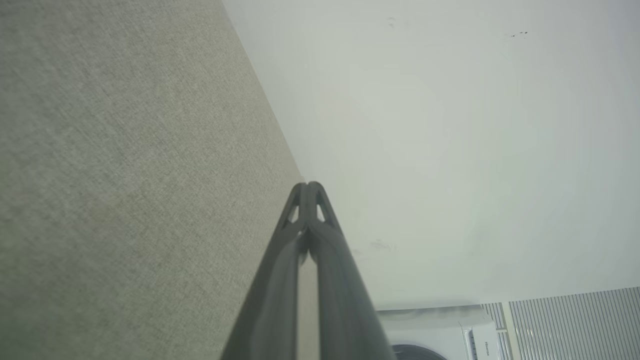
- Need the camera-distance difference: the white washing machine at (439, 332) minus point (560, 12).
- ~63.5 centimetres
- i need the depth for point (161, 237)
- ~16.2 centimetres
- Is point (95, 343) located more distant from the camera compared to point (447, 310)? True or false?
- false
